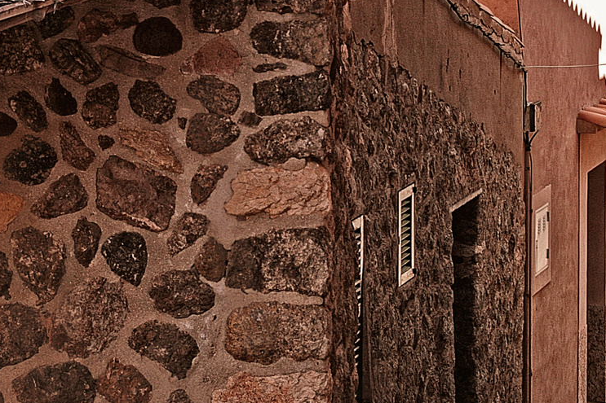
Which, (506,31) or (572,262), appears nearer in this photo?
(506,31)

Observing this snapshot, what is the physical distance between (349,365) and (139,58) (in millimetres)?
1790

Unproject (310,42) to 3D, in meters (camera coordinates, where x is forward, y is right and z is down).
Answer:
(11.51, 0.03, -0.61)

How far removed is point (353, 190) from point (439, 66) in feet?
15.2

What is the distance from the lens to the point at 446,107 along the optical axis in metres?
20.7

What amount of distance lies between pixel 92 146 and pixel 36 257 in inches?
19.1

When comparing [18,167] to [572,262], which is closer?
[18,167]

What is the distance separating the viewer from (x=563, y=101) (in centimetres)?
3052

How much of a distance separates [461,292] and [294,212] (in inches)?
455

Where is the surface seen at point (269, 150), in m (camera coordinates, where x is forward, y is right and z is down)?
(11.58, -0.13, -0.20)

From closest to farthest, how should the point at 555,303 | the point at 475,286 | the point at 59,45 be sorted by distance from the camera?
1. the point at 59,45
2. the point at 475,286
3. the point at 555,303

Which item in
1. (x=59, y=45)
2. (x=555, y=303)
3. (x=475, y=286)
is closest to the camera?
(x=59, y=45)

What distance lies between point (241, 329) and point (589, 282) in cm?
2325

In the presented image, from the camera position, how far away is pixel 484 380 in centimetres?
2307

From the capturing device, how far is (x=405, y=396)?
61.4 feet

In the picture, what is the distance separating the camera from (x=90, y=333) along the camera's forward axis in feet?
38.0

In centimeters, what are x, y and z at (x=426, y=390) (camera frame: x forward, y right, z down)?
(1992, 81, 124)

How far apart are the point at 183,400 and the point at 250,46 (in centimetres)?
139

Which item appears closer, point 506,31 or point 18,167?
point 18,167

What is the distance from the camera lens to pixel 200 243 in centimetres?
1163

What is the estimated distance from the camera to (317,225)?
11627mm

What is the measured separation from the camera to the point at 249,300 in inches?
459

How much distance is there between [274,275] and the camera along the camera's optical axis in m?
11.6
